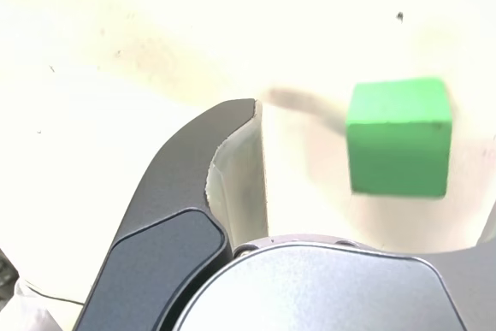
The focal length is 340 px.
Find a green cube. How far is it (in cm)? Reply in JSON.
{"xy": [399, 152], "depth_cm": 14.1}
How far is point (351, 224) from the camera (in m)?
0.225
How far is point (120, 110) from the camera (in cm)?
23.9
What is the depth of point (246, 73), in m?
0.189
